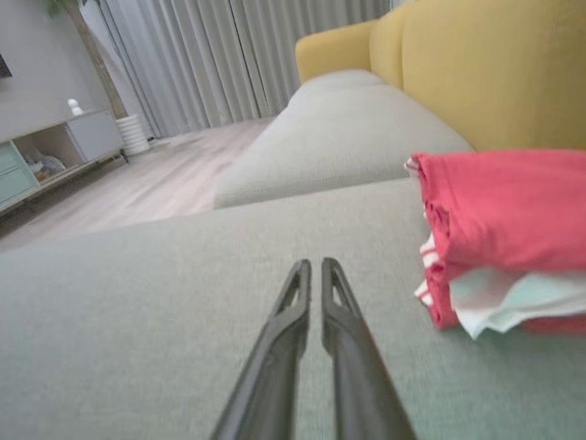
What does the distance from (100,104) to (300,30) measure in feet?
7.004

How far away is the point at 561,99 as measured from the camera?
0.435 metres

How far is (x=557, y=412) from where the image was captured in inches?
4.81

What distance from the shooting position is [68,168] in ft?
8.012

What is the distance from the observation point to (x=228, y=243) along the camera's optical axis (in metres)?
0.322

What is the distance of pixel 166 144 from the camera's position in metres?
3.405

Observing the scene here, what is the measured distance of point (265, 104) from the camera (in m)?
3.570

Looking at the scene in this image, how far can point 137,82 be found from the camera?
3.622m

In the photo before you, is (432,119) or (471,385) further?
(432,119)

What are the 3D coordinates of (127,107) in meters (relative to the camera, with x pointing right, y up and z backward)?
(-1.823, 1.235, -3.521)

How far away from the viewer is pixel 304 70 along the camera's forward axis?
2647mm

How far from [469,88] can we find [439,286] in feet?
2.159

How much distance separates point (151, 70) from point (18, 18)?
124.4cm

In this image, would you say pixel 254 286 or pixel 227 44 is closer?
pixel 254 286

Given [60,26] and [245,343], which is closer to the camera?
[245,343]

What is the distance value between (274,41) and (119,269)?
3509 mm

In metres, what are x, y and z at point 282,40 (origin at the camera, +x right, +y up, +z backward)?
(-0.099, 1.861, -3.261)
